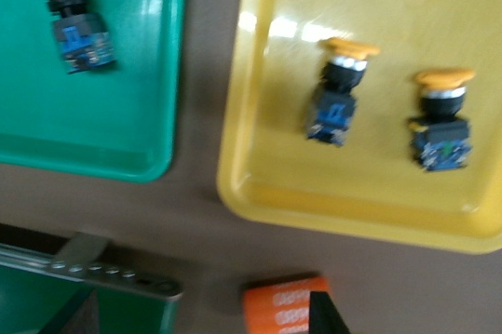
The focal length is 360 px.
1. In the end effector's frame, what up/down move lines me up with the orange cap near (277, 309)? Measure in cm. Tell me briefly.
It's 9.0 cm down.
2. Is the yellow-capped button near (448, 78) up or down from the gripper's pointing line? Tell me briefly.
Move up.
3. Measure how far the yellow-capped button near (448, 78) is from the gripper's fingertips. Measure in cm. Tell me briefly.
Estimated at 25.0 cm.
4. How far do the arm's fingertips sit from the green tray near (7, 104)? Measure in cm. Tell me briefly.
27.5 cm in a straight line.
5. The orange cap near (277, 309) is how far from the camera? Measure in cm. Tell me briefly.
It's 33.3 cm away.
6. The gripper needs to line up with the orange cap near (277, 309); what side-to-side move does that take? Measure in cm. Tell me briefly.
Best guess: 5.5 cm to the right.
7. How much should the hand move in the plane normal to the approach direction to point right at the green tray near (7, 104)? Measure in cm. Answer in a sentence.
Move the gripper 18.9 cm to the left and 9.9 cm up.
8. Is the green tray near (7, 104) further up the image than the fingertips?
Yes.
